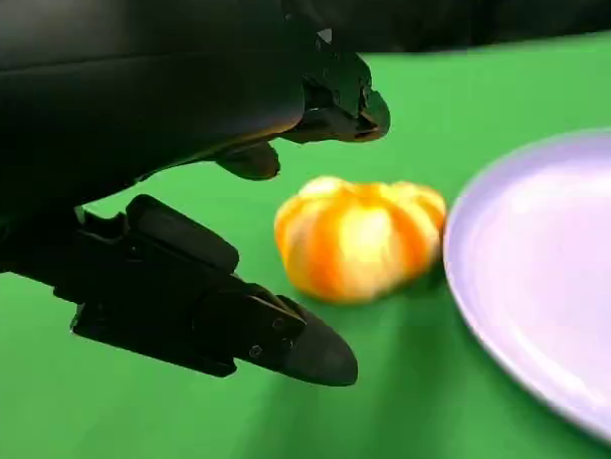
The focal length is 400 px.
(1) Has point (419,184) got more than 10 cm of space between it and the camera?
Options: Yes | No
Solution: Yes
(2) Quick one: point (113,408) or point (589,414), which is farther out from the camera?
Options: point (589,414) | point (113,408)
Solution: point (113,408)
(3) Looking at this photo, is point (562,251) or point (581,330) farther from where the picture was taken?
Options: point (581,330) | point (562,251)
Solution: point (562,251)
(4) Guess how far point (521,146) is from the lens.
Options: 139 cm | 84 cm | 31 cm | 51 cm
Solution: 31 cm
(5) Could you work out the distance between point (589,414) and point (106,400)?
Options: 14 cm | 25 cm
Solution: 25 cm
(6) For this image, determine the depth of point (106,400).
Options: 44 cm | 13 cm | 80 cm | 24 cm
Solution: 24 cm
